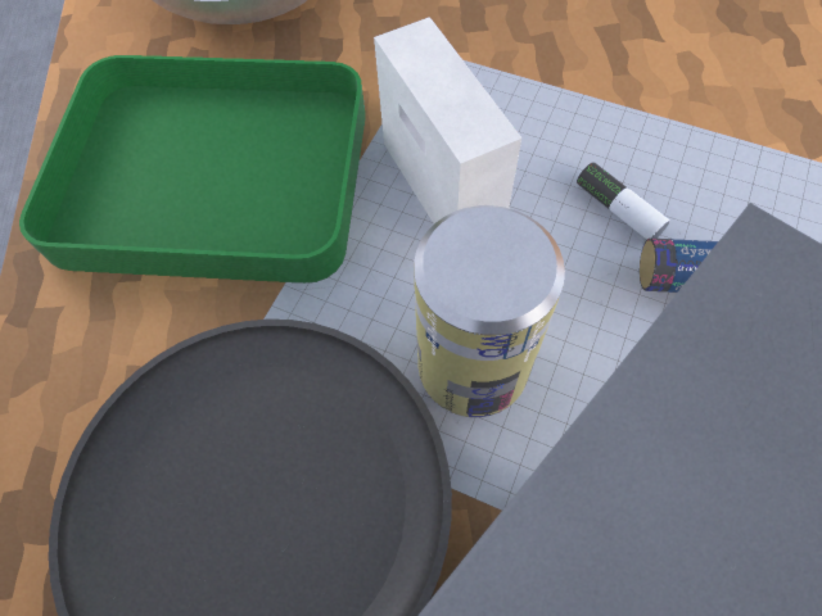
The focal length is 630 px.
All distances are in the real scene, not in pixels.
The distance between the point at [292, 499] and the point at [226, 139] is 27.0cm.
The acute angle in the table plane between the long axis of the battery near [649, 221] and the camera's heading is 37°.
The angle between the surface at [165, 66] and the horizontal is 89°.
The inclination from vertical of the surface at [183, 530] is 90°.
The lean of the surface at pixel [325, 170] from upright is 90°.
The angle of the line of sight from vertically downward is 27°.
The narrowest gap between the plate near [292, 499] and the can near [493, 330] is 0.7cm.
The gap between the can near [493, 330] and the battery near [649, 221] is 11.1cm.
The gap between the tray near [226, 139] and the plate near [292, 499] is 3.7cm.
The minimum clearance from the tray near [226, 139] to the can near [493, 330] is 7.7cm.
